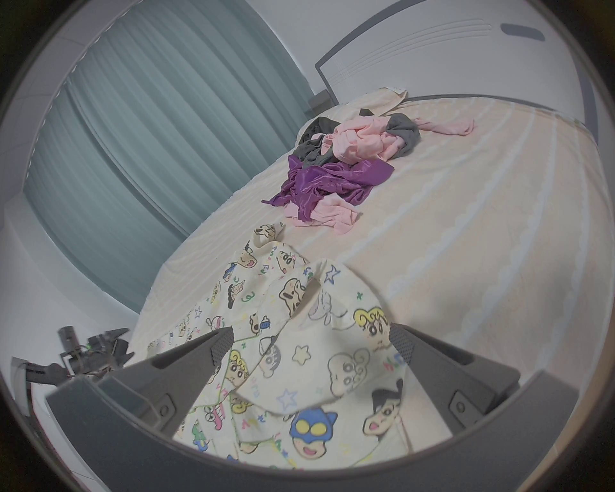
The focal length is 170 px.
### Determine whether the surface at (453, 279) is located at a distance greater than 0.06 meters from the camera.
Yes

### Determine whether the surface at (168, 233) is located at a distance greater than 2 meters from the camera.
No

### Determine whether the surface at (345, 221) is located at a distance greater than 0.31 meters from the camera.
No

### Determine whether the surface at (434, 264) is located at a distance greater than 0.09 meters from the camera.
Yes

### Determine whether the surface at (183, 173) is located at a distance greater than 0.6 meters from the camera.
Yes

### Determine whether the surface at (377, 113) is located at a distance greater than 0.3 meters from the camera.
Yes

